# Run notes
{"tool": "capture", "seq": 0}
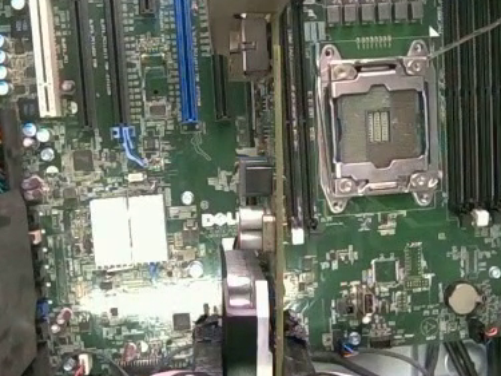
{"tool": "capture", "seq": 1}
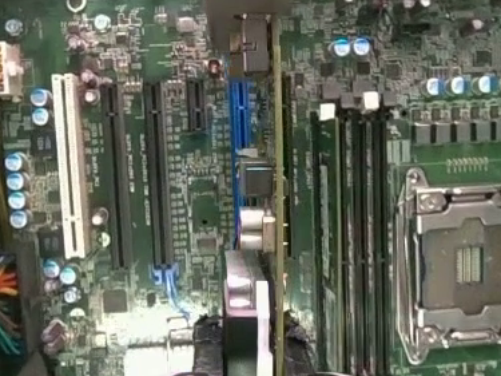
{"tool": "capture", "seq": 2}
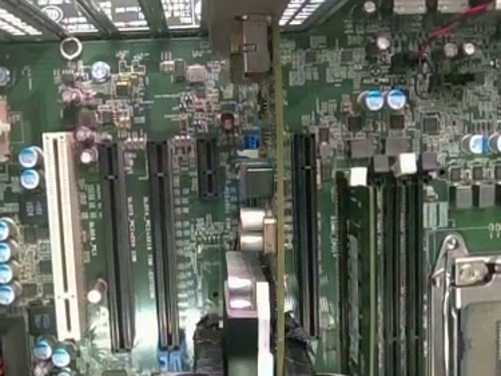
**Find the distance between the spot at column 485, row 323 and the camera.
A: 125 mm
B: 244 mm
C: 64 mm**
B: 244 mm

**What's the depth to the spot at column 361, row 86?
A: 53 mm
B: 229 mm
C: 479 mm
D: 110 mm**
B: 229 mm

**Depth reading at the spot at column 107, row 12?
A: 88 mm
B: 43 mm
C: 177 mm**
C: 177 mm

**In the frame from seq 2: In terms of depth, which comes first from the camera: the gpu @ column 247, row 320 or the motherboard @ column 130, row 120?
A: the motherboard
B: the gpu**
B: the gpu

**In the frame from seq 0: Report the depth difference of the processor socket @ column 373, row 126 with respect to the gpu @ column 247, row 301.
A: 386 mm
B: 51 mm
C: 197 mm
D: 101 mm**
C: 197 mm

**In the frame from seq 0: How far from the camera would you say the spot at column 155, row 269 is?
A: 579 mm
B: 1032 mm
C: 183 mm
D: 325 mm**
D: 325 mm

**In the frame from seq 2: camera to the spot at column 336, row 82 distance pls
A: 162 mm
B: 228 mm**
B: 228 mm

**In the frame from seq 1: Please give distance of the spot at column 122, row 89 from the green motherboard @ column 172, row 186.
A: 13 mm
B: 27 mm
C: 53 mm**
C: 53 mm

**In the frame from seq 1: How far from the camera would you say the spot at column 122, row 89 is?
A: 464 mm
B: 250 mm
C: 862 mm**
B: 250 mm

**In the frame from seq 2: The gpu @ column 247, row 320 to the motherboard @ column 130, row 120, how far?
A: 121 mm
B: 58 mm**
A: 121 mm

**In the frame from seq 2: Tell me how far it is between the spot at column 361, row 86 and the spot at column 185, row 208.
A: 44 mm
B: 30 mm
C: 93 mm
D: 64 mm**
C: 93 mm

